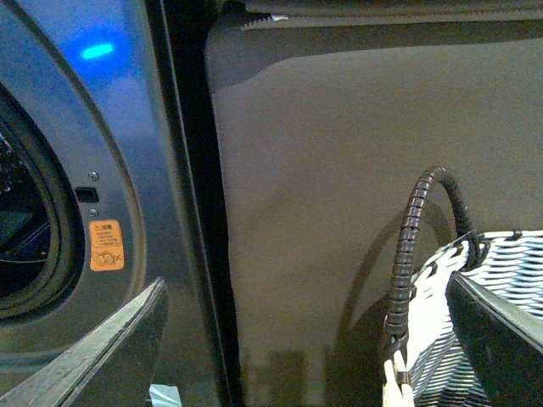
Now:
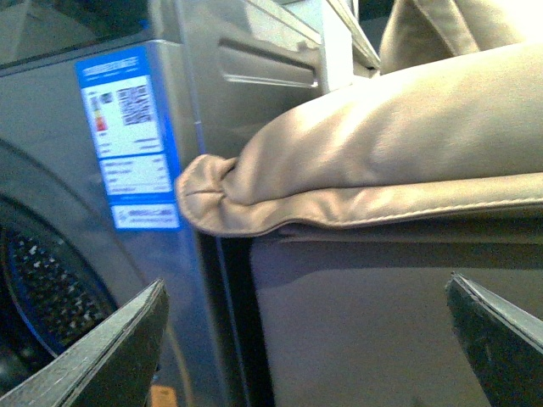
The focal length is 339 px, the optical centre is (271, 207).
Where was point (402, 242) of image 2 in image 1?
[373, 20]
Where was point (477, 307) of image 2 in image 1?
on the gripper
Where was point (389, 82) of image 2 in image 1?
out of view
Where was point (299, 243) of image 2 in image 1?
[265, 28]
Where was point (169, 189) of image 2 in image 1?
out of view
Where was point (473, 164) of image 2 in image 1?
out of view
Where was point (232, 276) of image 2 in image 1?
[180, 81]
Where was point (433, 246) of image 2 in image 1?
[402, 24]
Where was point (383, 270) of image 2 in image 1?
[352, 55]
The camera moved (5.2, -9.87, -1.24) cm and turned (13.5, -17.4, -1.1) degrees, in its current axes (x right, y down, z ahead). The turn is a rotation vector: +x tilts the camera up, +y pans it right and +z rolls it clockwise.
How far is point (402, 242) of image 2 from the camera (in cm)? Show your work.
Match in image 1: (373, 20)
Lens distortion: small
Without the rotation = (373, 20) rotated by (-13.5, 17.4, 1.1) degrees = (486, 98)
Shift in y = 98 - 242 = -144 px
Pixels from centre = 98 - 207 = -109 px
Depth = (focal length × move down - pixels from centre × move ahead) / shift = (339 × (-9.87) - (-109) × (-1.24)) / (-144) = (-3345.93 - 135.16) / (-144) = -3481.09 / (-144) = 24.2 cm
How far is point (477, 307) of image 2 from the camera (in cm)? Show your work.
Match in image 1: it moves with the camera, so can't triangulate
Depth ≈ 8.5 cm
